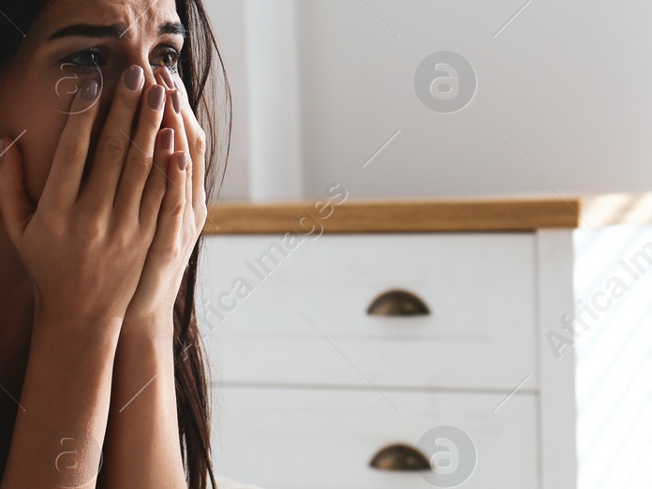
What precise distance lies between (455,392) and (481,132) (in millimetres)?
683

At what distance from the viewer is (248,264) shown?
5.18ft

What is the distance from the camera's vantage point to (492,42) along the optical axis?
6.71 feet

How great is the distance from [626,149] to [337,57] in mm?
521

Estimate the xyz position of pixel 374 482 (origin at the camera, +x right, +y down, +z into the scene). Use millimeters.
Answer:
(59, 296, 1519)

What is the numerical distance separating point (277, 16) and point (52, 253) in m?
1.34

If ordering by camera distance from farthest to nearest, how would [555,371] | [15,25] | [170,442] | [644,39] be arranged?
[644,39]
[555,371]
[170,442]
[15,25]

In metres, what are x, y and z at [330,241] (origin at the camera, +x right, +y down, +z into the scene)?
(0.00, 0.00, 1.54)

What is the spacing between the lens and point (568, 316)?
4.64 feet

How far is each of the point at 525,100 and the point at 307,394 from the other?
0.73 meters

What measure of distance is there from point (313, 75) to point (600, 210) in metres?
0.85

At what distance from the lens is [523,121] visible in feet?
6.68

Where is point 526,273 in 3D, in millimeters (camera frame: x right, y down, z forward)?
(234, 34, 1444)

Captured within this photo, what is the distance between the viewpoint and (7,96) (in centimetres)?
86

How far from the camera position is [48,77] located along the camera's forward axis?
0.85 metres

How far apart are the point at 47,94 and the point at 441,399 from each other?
0.78 metres

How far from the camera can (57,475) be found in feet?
2.62

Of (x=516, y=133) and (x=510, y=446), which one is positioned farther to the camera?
(x=516, y=133)

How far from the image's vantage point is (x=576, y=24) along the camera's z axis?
2.01 meters

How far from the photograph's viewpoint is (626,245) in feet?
5.19

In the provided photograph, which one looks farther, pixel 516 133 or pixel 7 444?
pixel 516 133

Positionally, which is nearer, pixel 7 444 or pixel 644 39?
pixel 7 444

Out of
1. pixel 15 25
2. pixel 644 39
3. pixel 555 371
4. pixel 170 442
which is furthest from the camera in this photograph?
pixel 644 39
